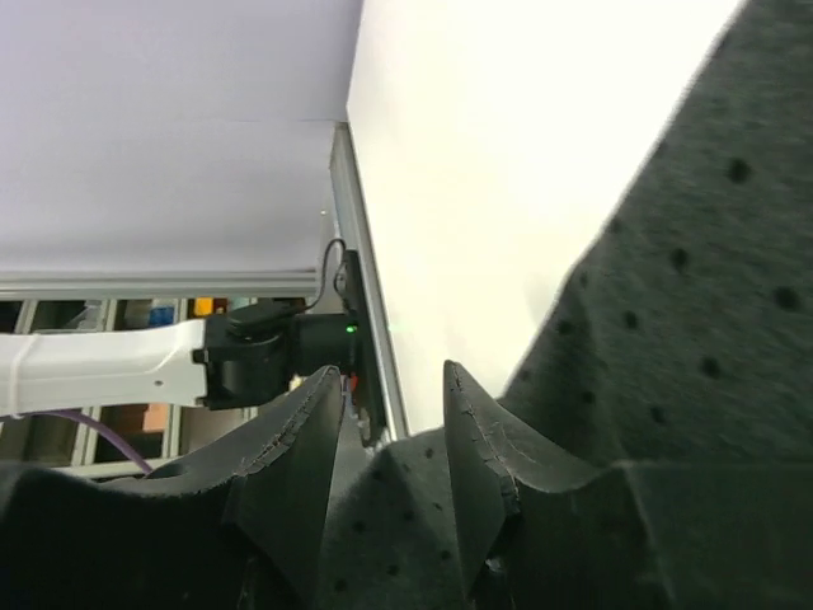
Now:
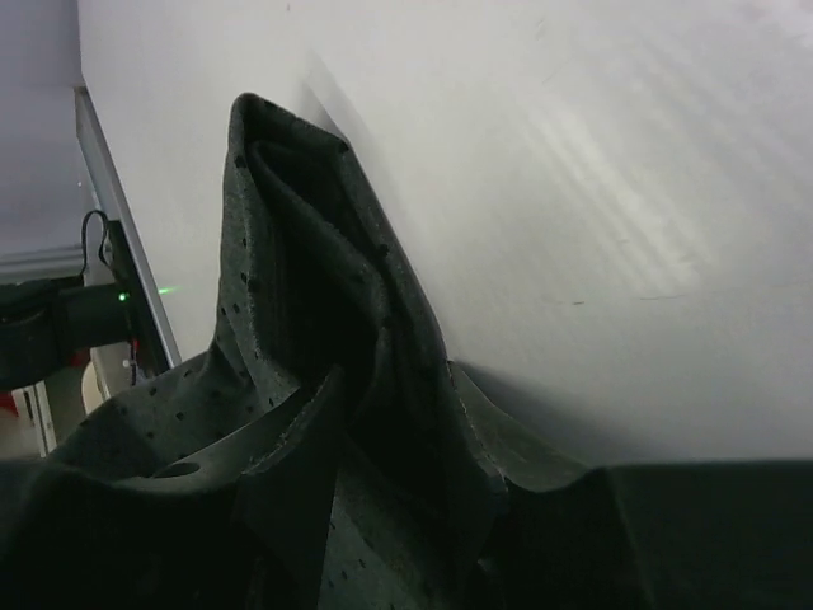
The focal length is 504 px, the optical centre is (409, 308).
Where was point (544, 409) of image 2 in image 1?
out of view
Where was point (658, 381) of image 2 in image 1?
out of view
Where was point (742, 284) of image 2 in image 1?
out of view
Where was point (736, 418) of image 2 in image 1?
out of view
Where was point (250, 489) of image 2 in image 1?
on the gripper
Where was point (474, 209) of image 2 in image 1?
out of view
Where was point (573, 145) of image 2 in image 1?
out of view
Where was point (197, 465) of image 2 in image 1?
on the gripper
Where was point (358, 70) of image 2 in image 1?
out of view
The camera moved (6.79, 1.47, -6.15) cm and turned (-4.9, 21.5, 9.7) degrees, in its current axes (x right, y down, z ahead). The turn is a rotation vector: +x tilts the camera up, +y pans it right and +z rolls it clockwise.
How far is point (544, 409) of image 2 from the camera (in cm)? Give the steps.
Same point in image 1: out of view, so can't triangulate
Estimated depth ≈ 12.0 cm
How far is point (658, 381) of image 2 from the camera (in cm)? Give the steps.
Same point in image 1: out of view, so can't triangulate
Estimated depth ≈ 9.6 cm
